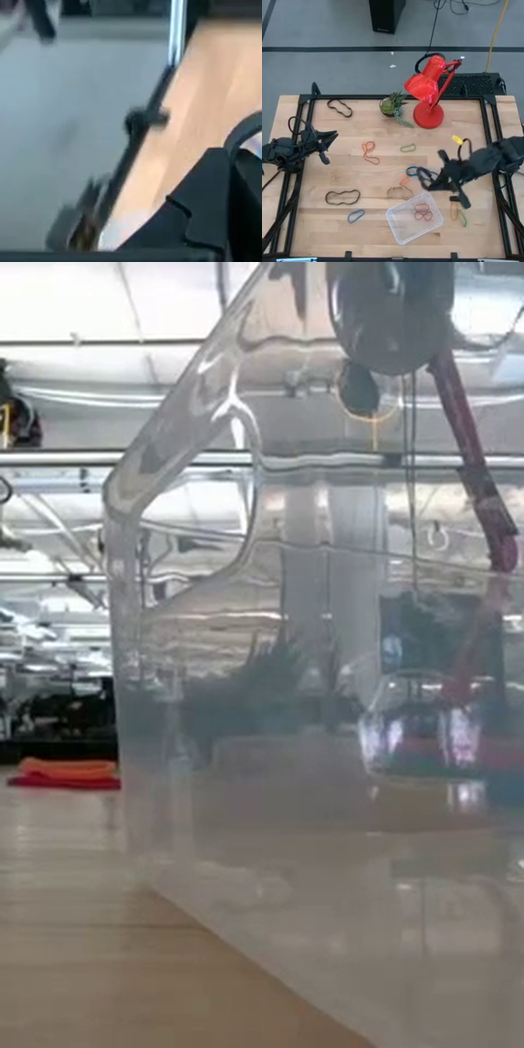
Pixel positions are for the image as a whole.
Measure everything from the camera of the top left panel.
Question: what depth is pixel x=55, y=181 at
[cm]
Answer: roughly 160.8 centimeters

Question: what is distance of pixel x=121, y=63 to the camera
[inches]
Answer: roughly 78.9 inches

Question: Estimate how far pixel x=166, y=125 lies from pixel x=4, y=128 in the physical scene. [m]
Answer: roughly 1.464 meters

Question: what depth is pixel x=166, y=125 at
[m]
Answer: roughly 0.555 meters

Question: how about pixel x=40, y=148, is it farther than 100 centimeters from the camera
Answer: yes

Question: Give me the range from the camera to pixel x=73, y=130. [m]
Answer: roughly 1.772 meters

